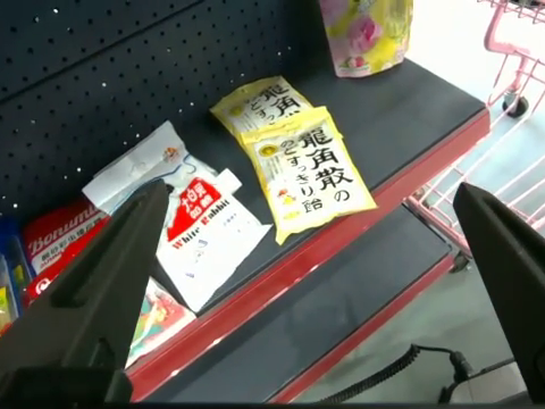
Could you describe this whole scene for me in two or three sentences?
A dark store-style shelf with a red front edge holds several packets with Japanese writing, in front of a black perforated back panel. Dark gripper fingers reach in from the sides of the view. A pink wire cart stands on the pale floor to the right, and a coiled black cable is visible near the bottom.
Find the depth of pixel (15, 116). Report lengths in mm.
It's 469 millimetres away.
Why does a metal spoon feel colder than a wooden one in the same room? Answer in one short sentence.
Metal conducts heat away from your hand faster than wood does.
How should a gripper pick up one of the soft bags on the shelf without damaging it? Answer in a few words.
Pinch an edge gently.
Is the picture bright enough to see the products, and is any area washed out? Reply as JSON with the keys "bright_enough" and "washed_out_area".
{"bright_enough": true, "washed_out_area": "the floor at the upper right"}
